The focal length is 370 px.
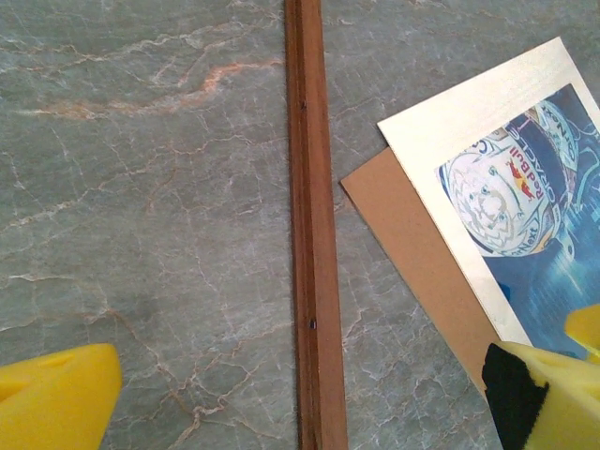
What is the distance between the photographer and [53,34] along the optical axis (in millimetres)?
189

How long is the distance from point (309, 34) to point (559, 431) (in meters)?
0.245

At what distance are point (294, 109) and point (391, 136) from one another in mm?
79

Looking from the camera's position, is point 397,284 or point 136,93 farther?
point 397,284

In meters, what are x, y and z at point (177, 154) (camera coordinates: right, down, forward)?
(-0.064, -0.039, 0.201)

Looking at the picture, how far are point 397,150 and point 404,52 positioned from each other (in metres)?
0.093

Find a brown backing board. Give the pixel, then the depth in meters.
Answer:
(412, 234), 0.256 meters

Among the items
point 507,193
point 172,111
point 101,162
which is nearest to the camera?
point 101,162

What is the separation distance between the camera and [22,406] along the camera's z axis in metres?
0.065

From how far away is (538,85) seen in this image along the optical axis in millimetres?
369

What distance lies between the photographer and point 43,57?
0.184 metres

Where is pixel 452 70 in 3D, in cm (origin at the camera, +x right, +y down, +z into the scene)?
(13.6, -13.5, 31.8)

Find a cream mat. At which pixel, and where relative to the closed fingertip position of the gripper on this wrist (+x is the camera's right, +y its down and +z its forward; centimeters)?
(459, 122), offset (13.5, -12.0, 21.0)

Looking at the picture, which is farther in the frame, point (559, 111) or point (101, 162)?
point (559, 111)

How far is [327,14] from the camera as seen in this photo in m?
0.273

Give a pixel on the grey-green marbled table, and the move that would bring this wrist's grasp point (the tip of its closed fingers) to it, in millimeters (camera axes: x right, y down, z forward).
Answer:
[141,234], offset (-78, -30, 90)

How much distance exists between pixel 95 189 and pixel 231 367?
0.112 metres

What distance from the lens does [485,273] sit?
10.85 inches

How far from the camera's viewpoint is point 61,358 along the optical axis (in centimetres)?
8.3

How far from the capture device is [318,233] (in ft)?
0.687
